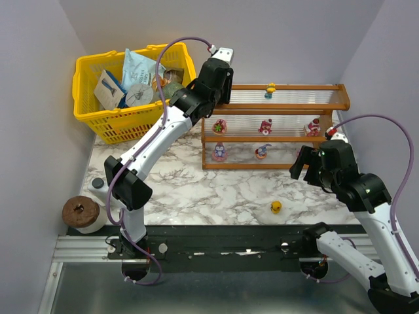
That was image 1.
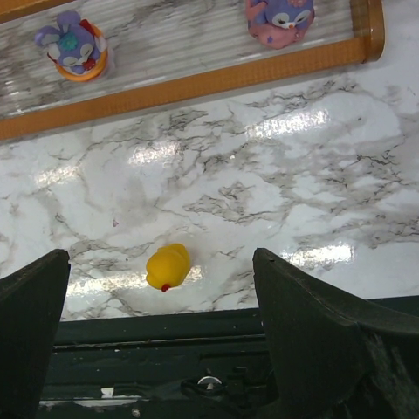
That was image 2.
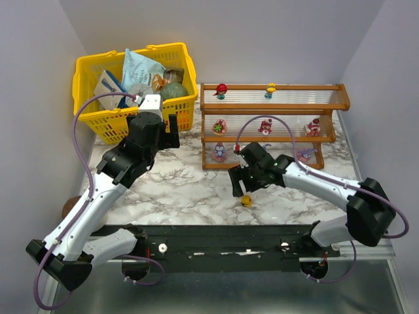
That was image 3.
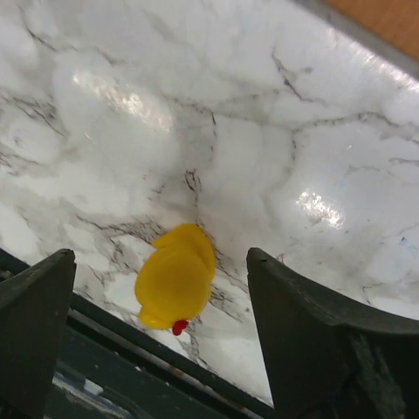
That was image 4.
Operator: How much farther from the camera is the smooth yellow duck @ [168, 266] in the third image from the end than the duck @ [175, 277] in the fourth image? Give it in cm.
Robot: 15.2
